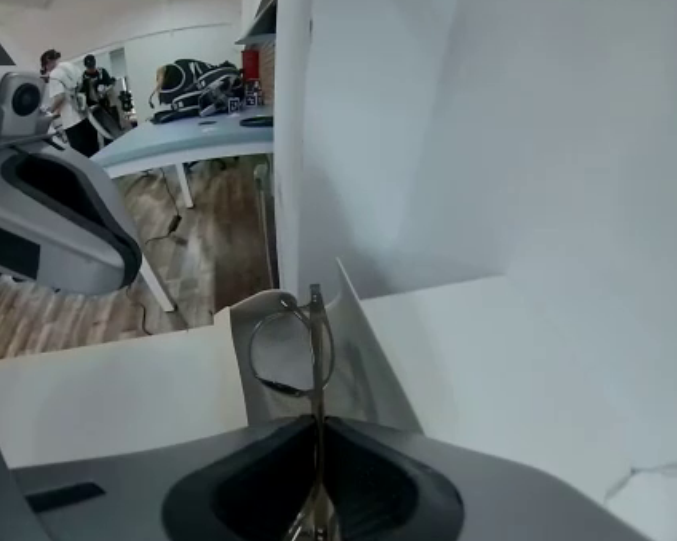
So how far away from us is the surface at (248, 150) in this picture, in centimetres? 70.0 cm.
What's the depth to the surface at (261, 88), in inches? 45.4 in.
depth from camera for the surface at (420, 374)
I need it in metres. 0.160 m.
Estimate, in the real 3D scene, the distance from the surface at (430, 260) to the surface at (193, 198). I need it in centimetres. 210.6 cm.
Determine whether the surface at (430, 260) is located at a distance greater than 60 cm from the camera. No.
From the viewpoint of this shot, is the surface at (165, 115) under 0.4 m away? No.
